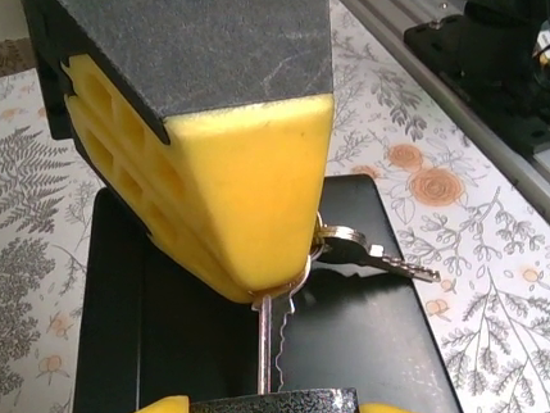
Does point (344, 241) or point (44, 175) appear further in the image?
point (44, 175)

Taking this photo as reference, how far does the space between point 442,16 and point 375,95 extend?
0.149 metres

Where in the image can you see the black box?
[368,345]

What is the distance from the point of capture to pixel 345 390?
0.087 metres

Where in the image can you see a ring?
(317, 249)

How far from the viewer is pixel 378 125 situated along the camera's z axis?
17.44 inches

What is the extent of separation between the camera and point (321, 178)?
0.103 metres

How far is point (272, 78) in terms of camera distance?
98 millimetres

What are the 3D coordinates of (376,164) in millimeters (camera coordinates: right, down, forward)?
(82, -33, 410)

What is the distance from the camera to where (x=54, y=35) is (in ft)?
0.344

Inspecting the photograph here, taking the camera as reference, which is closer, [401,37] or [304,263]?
[304,263]

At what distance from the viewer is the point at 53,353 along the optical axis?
1.063ft

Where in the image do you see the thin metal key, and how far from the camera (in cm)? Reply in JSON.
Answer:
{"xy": [263, 343], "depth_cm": 10.1}

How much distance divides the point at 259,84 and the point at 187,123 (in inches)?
0.68

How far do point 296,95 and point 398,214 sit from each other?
288mm

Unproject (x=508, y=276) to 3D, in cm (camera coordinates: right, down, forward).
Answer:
(15.4, 4.6, 32.6)

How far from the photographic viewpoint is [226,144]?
91 millimetres

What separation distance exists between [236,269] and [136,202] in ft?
0.122

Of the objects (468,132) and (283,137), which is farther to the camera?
(468,132)

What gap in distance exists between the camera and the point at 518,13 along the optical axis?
371mm
